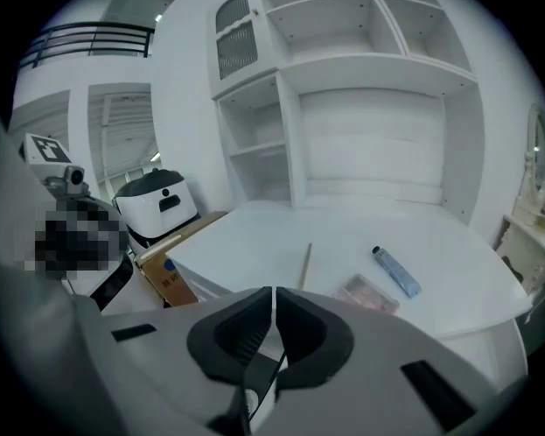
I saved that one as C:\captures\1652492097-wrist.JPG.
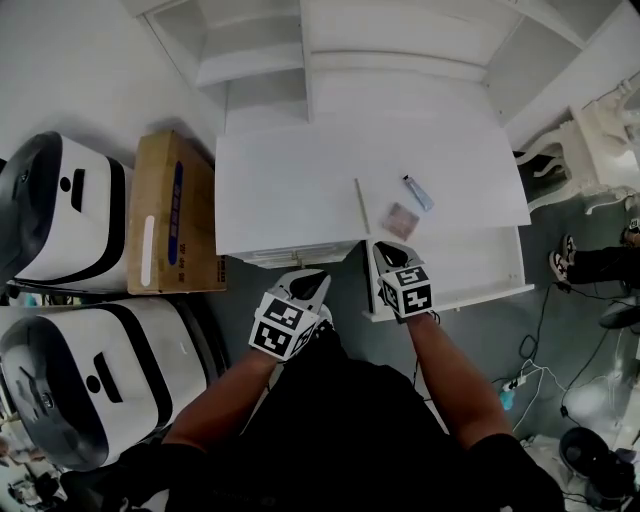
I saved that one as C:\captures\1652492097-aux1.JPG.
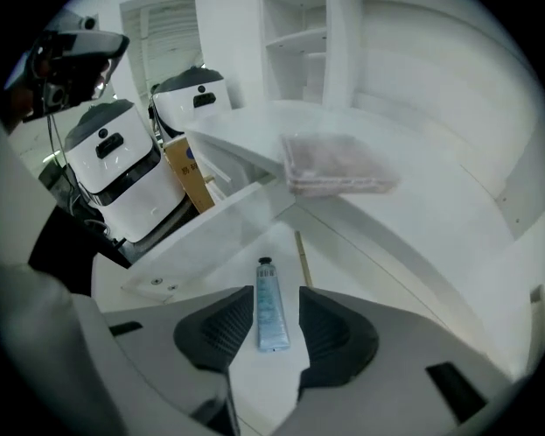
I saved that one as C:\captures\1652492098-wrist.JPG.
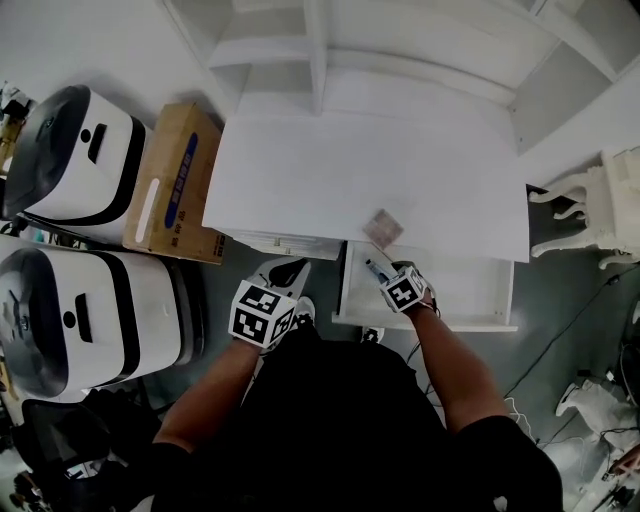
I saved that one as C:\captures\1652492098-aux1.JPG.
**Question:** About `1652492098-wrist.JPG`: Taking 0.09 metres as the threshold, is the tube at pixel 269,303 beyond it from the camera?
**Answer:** Yep.

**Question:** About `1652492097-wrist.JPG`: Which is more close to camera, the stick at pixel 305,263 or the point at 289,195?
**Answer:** The stick at pixel 305,263.

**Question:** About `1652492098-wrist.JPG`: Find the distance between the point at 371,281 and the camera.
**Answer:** 0.158 metres.

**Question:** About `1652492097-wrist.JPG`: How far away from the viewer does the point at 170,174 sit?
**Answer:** 0.789 metres.

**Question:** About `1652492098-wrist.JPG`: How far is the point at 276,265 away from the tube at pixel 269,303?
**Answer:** 0.055 metres.

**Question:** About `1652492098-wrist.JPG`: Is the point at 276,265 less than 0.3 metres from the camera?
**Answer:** Yep.

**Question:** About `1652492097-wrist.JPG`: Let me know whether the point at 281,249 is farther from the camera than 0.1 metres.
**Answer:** Yep.

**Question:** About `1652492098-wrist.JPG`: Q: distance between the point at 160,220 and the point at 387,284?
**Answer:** 1.178 metres.

